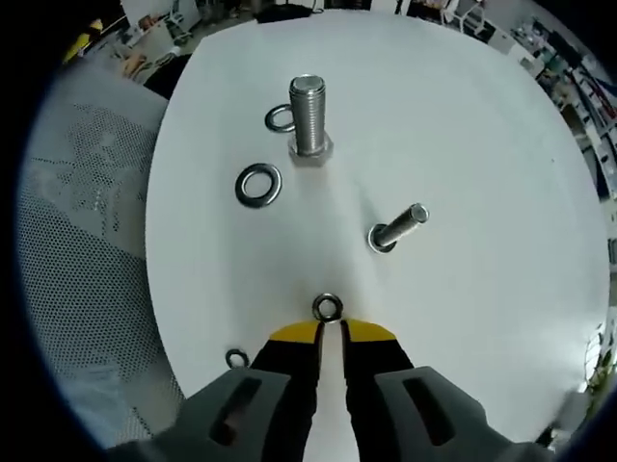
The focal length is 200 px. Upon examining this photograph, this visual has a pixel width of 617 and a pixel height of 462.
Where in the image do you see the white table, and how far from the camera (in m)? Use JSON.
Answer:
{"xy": [463, 144], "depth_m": 0.156}

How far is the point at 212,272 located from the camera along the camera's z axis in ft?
0.428

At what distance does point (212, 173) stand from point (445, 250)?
7.69 inches

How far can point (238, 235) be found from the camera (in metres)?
0.136

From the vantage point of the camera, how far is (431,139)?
156mm

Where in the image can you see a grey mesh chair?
(87, 241)

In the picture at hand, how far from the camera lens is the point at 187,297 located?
126mm

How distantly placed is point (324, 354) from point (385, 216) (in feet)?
0.343

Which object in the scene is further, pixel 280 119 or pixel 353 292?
pixel 280 119

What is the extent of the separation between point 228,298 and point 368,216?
4.49 inches

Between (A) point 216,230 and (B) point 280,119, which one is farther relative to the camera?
(B) point 280,119

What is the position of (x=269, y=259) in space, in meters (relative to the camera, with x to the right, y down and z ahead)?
(-0.035, 0.019, 0.133)

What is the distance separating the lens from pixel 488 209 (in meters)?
0.141

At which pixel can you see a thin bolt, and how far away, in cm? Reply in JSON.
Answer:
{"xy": [398, 226], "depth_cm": 9.0}

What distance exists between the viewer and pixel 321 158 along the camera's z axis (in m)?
0.147

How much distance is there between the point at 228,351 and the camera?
117 millimetres

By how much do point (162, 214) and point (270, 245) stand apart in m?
0.111

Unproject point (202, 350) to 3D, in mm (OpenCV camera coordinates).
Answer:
(-92, 92, 117)

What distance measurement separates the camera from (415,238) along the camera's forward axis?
0.135 m

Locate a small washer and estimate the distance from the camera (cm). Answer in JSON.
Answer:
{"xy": [328, 308], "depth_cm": 12.5}

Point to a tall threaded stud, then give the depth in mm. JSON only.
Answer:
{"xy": [308, 115], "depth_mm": 101}
